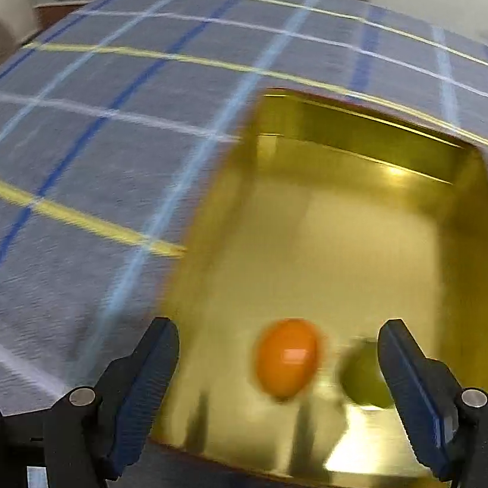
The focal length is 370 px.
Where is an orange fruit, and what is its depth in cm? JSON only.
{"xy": [288, 358], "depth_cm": 16.2}
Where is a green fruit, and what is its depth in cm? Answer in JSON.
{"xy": [362, 379], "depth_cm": 16.2}
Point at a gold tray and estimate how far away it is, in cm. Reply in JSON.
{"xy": [335, 194], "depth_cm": 26.1}
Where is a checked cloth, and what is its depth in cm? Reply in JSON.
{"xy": [67, 135], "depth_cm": 27.5}
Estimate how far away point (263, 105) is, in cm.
24.7
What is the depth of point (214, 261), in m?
0.220
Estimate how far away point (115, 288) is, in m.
0.205
